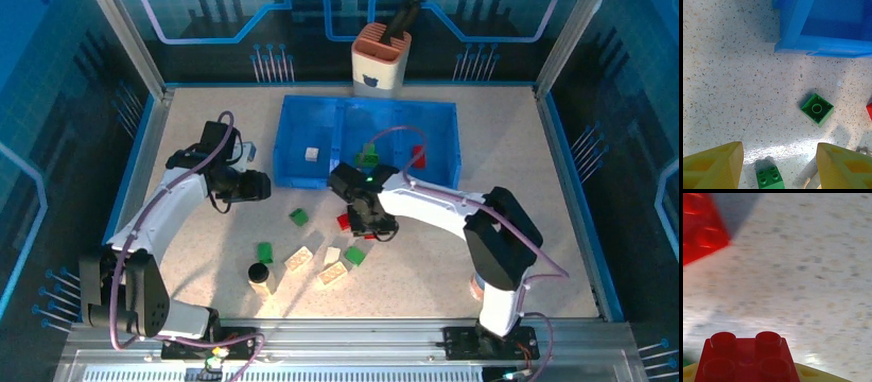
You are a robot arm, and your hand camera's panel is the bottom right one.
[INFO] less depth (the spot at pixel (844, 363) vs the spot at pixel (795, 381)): The spot at pixel (795, 381).
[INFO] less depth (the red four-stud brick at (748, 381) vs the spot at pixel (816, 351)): The red four-stud brick at (748, 381).
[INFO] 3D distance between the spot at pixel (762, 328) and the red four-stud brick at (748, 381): 7.5 centimeters.
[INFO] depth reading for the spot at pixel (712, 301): 13.1 centimeters.
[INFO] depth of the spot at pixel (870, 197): 12.9 centimeters.
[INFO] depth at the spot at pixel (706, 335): 13.6 centimeters.
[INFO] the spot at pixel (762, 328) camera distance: 14.0 centimeters.
